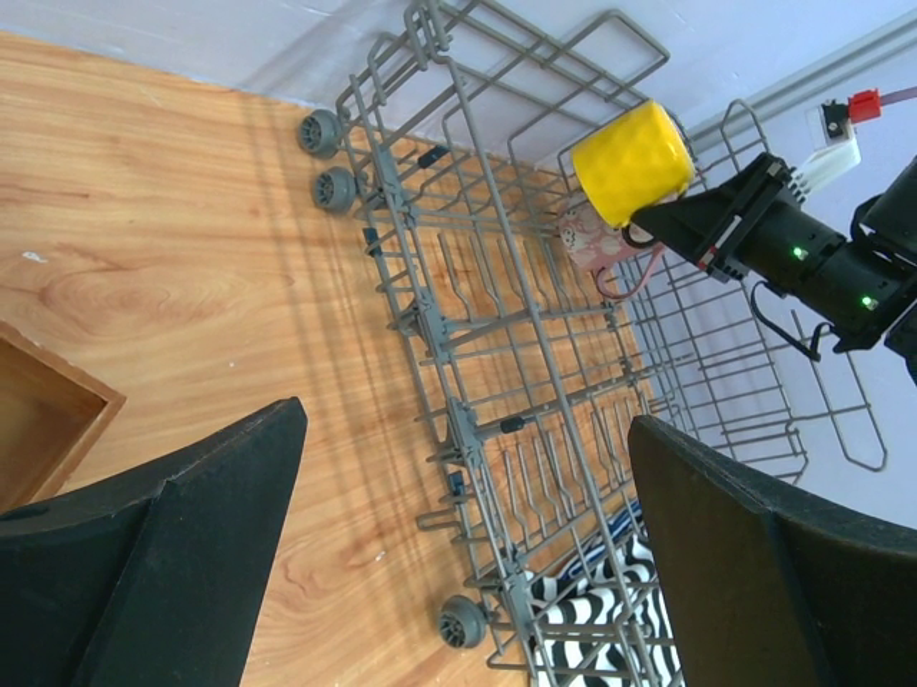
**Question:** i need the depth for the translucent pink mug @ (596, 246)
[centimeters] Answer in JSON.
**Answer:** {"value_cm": 60.5}

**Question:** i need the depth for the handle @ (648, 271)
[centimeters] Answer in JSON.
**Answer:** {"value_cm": 61.7}

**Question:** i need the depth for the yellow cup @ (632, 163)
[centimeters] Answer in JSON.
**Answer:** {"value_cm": 48.5}

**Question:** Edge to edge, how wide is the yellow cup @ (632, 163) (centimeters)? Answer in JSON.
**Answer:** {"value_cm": 9.0}

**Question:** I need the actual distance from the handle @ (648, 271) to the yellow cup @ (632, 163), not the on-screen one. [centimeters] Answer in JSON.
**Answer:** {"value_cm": 16.1}

